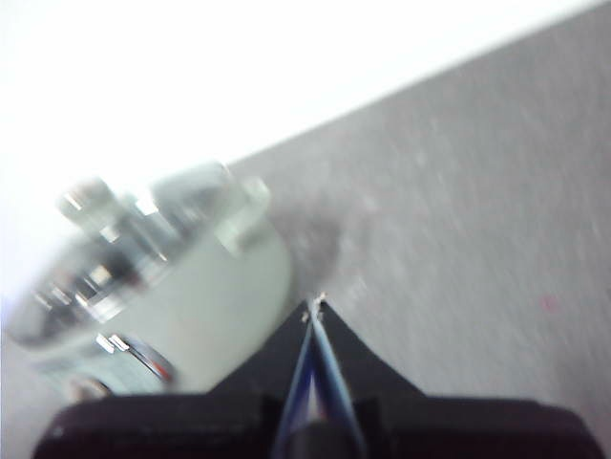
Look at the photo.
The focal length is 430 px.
How far do the fingertips need to slide left or right to match up with the blurred pot at pixel <163, 288>?
Answer: Should be 109 millimeters to the left.
How far is the blurred pot at pixel <163, 288> in front of your fingers, counting only the direction they point?
Answer: The blurred pot at pixel <163, 288>: 165 millimeters.
